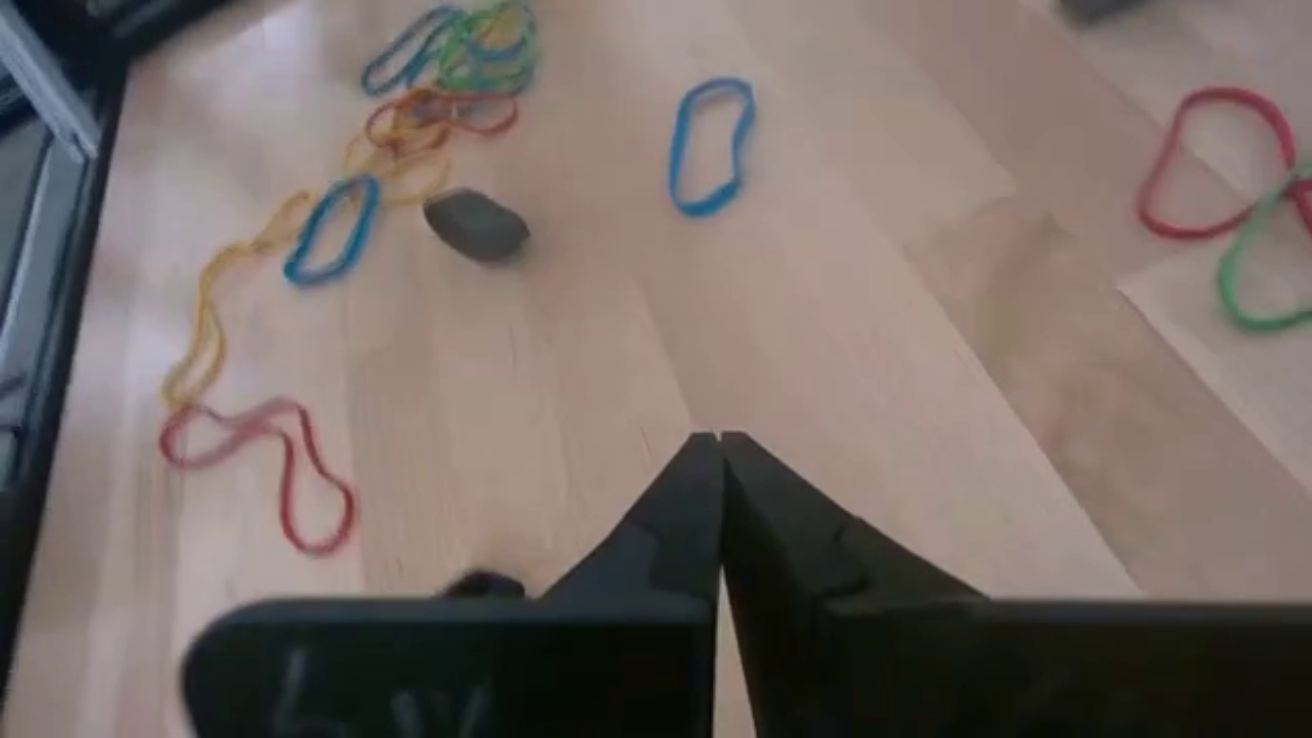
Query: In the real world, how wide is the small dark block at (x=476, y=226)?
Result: approx. 2.7 centimetres
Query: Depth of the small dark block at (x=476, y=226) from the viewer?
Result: approx. 29.2 centimetres
